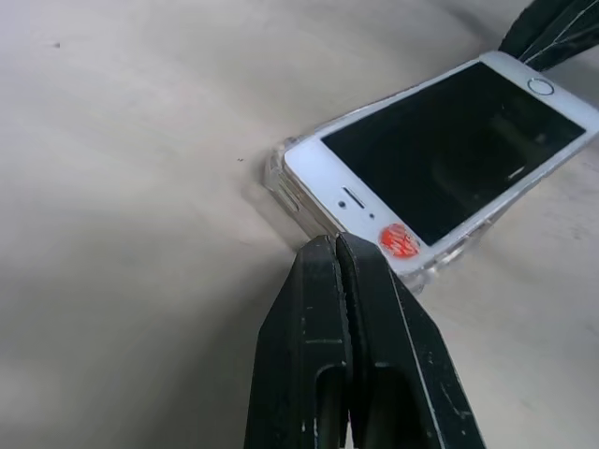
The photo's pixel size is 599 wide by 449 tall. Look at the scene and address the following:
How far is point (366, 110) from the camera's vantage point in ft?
0.43

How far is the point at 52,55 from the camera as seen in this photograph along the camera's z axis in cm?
12.9

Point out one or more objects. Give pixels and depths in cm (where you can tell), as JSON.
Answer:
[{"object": "small red sticker", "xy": [400, 240], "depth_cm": 10.7}, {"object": "clear case", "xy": [281, 166]}]

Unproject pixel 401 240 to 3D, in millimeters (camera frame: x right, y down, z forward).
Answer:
(30, 4, 107)

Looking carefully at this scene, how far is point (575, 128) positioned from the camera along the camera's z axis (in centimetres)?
13.8

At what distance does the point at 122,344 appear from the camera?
84 mm

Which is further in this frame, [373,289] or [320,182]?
[320,182]

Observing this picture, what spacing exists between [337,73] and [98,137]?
0.10 meters

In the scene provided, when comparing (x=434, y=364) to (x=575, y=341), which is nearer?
(x=434, y=364)

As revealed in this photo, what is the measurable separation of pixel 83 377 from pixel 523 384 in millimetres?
109

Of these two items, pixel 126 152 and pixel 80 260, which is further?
pixel 126 152

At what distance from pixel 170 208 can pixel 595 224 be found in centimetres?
15.2

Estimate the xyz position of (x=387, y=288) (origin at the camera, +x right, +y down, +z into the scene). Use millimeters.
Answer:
(17, 12, 70)

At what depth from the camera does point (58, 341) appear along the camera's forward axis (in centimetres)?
8.2

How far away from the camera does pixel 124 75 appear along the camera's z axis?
0.13m

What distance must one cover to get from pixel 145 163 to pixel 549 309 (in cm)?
13.3

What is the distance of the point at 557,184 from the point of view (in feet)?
0.48

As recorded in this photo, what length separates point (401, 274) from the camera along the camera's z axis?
10.1 centimetres
